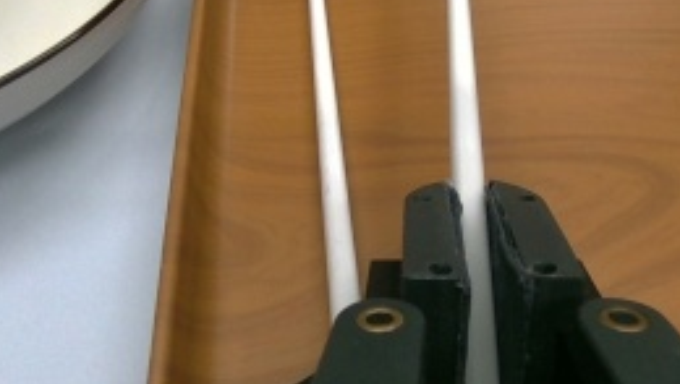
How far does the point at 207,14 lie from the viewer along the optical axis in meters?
0.16

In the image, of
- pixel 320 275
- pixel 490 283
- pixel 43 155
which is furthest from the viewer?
pixel 43 155

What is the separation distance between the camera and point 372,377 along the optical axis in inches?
2.39

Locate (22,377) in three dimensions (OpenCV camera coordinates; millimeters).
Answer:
(-59, 35, 113)

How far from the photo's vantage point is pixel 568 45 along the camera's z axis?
17.1 cm

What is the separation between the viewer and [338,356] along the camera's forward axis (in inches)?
2.54

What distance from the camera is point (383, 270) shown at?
3.55 inches

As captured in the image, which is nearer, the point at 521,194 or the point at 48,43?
the point at 521,194

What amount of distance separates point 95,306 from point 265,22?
0.09 metres

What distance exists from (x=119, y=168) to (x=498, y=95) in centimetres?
10.0

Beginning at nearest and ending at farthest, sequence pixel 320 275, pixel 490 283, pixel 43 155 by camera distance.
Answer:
pixel 490 283, pixel 320 275, pixel 43 155

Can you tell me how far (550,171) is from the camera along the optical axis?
14.1 centimetres

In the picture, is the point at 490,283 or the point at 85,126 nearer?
the point at 490,283

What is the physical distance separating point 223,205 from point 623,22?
0.14m

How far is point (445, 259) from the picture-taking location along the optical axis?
7.8 cm

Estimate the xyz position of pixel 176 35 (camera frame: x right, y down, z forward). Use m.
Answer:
(-0.047, -0.046, 0.172)

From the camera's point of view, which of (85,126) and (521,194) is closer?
(521,194)

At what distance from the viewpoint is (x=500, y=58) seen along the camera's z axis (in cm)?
16.6

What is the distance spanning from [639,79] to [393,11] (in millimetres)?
78

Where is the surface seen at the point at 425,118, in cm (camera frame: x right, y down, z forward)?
(2.3, -2.0, 15.1)

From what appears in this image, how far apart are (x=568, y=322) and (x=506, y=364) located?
13 mm

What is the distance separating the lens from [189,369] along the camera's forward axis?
109 millimetres

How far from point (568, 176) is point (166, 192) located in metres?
0.10
